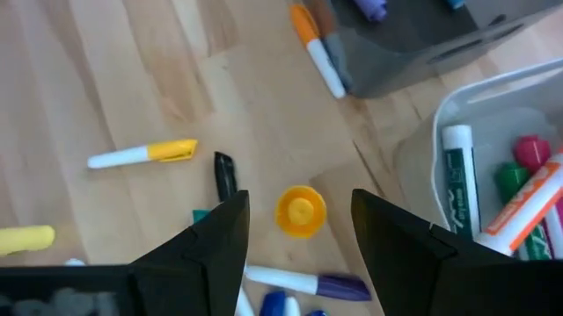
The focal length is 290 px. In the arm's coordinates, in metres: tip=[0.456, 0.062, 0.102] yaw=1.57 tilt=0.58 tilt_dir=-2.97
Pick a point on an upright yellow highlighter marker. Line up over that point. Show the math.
Upright yellow highlighter marker: pixel (300, 212)
Spot straight below the gripper: (307, 205)
Offset right in the image: about -0.002 m
Offset up in the image: about -0.003 m
Image right, in the arm's axes = (cos(yaw), sin(yaw)) = (cos(1.57), sin(1.57)) = (0.001, 1.000)
Image up, in the arm's axes = (-sin(yaw), cos(yaw)) = (-1.000, 0.001)
Move = offset right * image right + offset up * image up = -0.002 * (0.001, 1.000) + (-0.003) * (-1.000, 0.001) = (0.003, -0.002) m
Goal = tip + move = (0.456, 0.062) + (0.003, -0.002) = (0.459, 0.060) m
Length of the move = sqrt(0.003^2 + (-0.002)^2) = 0.004 m
Lined up already (within 0.02 m)? 0.004 < 0.02, so yes
